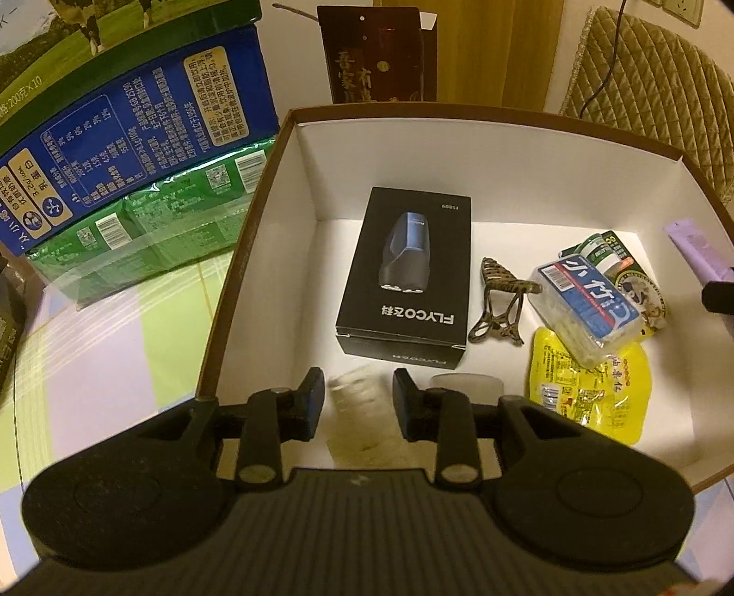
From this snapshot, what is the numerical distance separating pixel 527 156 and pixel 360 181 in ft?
0.435

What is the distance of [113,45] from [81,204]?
13.2 cm

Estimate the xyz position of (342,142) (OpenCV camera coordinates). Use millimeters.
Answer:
(-17, -112, 231)

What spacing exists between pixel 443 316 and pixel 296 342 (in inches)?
3.98

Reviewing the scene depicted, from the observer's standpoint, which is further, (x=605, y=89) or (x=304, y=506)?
(x=605, y=89)

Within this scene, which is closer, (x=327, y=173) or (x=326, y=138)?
(x=326, y=138)

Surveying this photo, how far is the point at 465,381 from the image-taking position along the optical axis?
21.9cm

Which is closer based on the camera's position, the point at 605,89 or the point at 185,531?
the point at 185,531

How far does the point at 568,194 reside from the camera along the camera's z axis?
0.828ft

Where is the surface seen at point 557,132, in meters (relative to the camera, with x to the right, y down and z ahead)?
(0.140, -0.120, 0.203)

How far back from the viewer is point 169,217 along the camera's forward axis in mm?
234

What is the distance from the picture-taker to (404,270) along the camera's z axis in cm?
21.7

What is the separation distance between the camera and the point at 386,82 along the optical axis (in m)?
0.284

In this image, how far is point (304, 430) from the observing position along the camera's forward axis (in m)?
0.101

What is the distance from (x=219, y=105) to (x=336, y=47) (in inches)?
6.01

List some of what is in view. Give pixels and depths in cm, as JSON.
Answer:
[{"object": "yellow sachet", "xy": [593, 396], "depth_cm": 19.2}, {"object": "checked tablecloth", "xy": [112, 349], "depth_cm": 24.7}, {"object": "brown paper bag", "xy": [376, 53], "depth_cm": 25.9}, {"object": "green packet", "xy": [612, 257], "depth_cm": 23.0}, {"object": "black shaver box", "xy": [408, 275], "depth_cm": 21.5}, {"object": "dark hair clip", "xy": [498, 303], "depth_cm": 24.4}]

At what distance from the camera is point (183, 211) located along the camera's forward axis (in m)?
0.235

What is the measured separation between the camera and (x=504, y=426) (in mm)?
85
